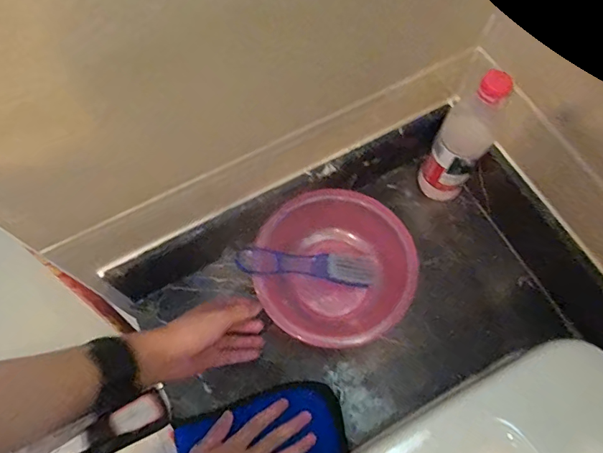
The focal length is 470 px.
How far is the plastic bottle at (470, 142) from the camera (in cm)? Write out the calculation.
Edge pixels: (499, 70), (434, 200)
Real size ≈ 18.2 cm
Size in the image = √((499 - 434)² + (200 - 70)²) = 145 px
Distance = focal length × real size / size in the image = 470 × 18.2 / 145 = 59.0 cm
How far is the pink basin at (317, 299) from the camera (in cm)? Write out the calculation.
Edge pixels: (252, 277), (418, 276)
Real size ≈ 21.2 cm
Size in the image = √((418 - 252)² + (277 - 276)²) = 166 px
Distance = focal length × real size / size in the image = 470 × 21.2 / 166 = 60.0 cm
